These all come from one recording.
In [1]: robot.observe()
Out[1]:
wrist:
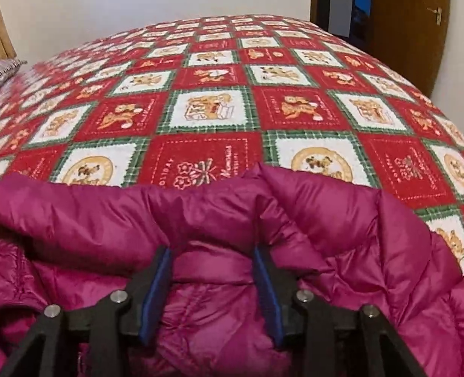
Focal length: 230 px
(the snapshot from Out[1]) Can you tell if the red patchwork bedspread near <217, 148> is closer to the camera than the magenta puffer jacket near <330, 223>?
No.
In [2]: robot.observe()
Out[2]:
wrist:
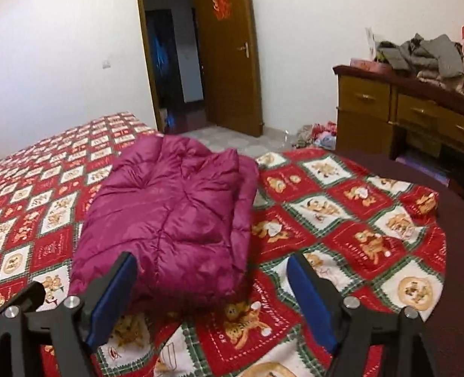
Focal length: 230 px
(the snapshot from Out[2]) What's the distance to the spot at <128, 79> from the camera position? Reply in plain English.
Looks like 1920 mm.
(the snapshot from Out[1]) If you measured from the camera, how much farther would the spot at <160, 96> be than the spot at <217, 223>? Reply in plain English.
Estimated 144 mm.
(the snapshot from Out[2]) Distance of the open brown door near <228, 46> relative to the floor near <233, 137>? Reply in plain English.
My estimate is 965 mm.
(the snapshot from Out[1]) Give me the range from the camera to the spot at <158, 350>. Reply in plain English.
73 mm or so.
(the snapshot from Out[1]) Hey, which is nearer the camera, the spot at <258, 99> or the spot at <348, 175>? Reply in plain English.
The spot at <348, 175> is closer.
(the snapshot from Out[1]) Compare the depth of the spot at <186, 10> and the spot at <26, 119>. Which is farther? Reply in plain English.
I think the spot at <186, 10>.
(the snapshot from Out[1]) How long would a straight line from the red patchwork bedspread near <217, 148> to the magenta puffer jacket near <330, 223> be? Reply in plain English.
Best guess: 109 mm.
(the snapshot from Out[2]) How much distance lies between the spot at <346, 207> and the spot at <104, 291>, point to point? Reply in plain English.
It comes to 305 mm.
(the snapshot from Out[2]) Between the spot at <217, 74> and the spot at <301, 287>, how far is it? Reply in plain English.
Roughly 2638 mm.
